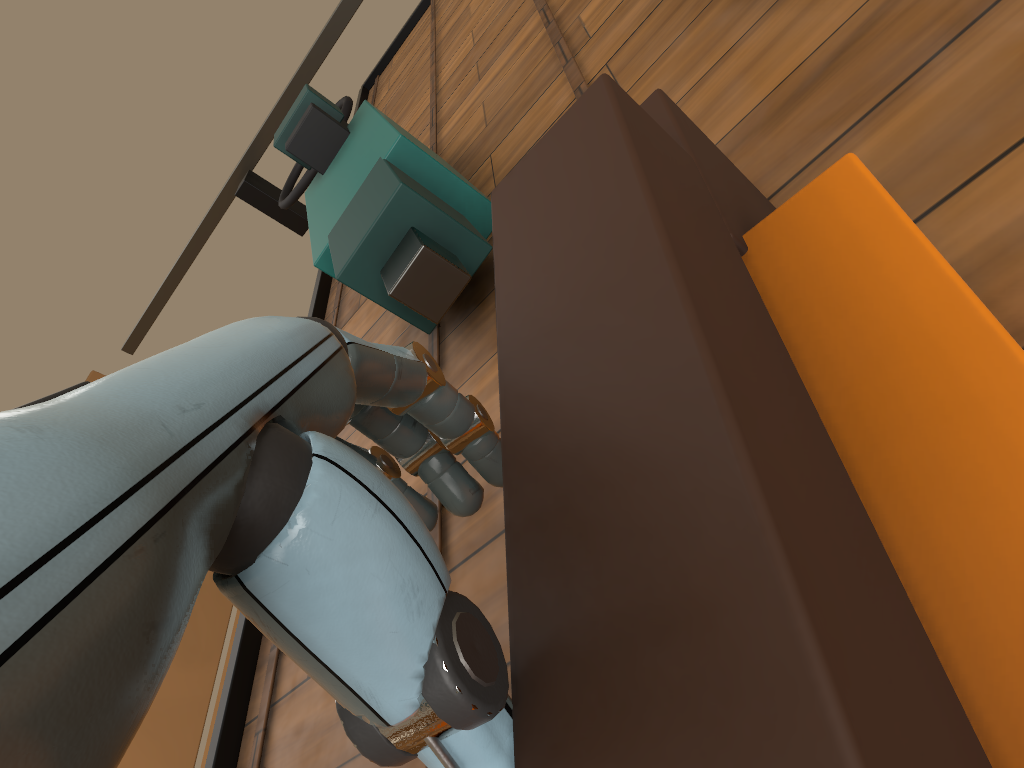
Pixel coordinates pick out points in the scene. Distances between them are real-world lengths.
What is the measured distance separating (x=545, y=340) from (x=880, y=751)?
0.373 feet

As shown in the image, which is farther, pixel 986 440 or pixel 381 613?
pixel 986 440

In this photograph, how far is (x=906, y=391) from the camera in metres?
0.158

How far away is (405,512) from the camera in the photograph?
0.372ft

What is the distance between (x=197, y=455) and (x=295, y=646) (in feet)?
0.123

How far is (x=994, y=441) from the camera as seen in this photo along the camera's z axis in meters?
0.138

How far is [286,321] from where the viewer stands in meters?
0.139

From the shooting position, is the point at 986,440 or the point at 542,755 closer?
the point at 542,755

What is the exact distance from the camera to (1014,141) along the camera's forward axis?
267 millimetres

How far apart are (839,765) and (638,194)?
0.433ft

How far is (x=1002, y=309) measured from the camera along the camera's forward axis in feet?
0.788

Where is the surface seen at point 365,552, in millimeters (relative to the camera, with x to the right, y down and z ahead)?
(-23, 26, 104)

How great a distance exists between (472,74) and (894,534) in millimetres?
961

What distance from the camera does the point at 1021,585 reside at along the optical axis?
0.124 m

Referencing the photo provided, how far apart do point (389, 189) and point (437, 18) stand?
108.0 centimetres

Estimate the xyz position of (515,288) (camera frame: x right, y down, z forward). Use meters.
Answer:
(0.001, -0.029, 0.201)

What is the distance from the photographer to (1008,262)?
24.6cm

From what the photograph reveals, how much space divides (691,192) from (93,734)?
19.6 centimetres

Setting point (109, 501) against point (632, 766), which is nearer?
point (109, 501)

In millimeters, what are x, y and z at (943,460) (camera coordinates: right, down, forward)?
(92, 16, 144)

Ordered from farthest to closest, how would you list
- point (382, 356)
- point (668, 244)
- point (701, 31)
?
point (701, 31)
point (382, 356)
point (668, 244)

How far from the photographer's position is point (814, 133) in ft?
1.174

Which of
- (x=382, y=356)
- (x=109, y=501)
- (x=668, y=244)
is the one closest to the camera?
(x=109, y=501)
